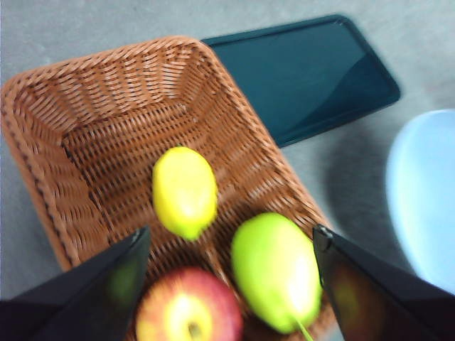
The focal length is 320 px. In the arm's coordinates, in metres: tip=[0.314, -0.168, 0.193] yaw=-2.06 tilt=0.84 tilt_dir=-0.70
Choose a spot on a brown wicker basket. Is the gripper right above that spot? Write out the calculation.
Brown wicker basket: at (106, 92)
Spot straight below the gripper: (197, 276)
Offset right in the image ≈ -0.092 m
Offset up in the image ≈ 0.172 m
Image right, in the arm's axes = (cos(yaw), sin(yaw)) = (cos(-2.06), sin(-2.06)) = (-0.470, -0.883)
Image up, in the arm's axes = (-sin(yaw), cos(yaw)) = (0.883, -0.470)
Move = offset right × image right + offset up × image up = -0.092 × (-0.470, -0.883) + 0.172 × (0.883, -0.470) = (0.195, 0.000) m
New position = tip + move = (0.314, -0.168) + (0.195, 0.000) = (0.509, -0.168) m
Distance to move = √(0.195² + 0.000²) = 0.195 m
Lined up (within 0.02 m)? 0.195 ≥ 0.02, so no
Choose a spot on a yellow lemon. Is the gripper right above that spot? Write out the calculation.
Yellow lemon: at (185, 190)
Spot straight below the gripper: (197, 276)
Offset right in the image ≈ -0.013 m
Offset up in the image ≈ 0.067 m
Image right, in the arm's axes = (cos(yaw), sin(yaw)) = (cos(-2.06), sin(-2.06)) = (-0.470, -0.883)
Image up, in the arm's axes = (-sin(yaw), cos(yaw)) = (0.883, -0.470)
Move = offset right × image right + offset up × image up = -0.013 × (-0.470, -0.883) + 0.067 × (0.883, -0.470) = (0.065, -0.020) m
New position = tip + move = (0.314, -0.168) + (0.065, -0.020) = (0.379, -0.188) m
Distance to move = √(0.065² + (-0.020)²) = 0.068 m
Lined up (within 0.02 m)? 0.068 ≥ 0.02, so no
